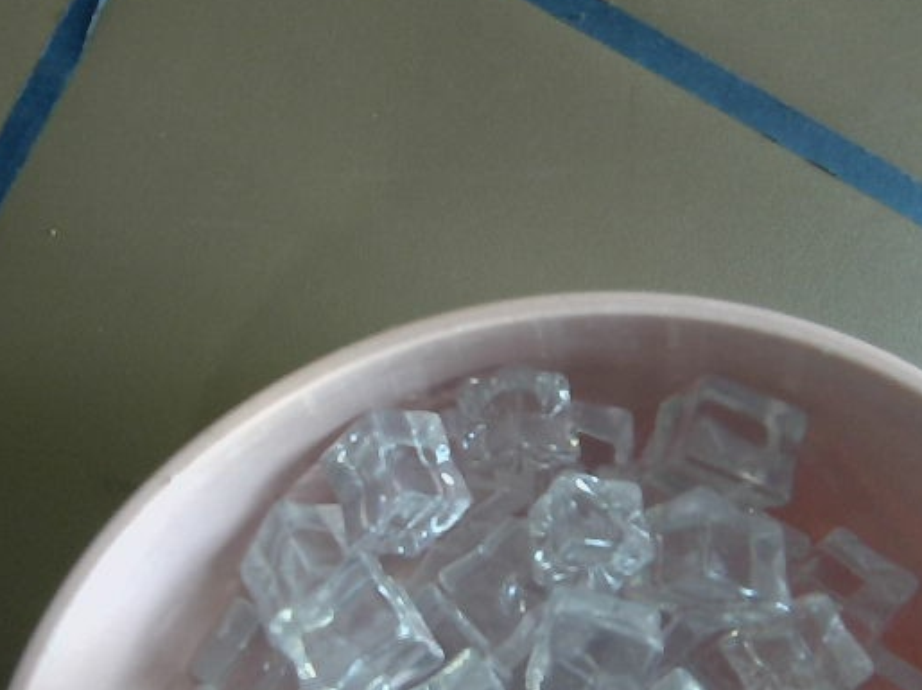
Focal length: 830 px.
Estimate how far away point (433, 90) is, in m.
0.222
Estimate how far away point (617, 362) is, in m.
0.157
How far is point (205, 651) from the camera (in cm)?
18.3
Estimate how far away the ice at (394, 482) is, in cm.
17.4
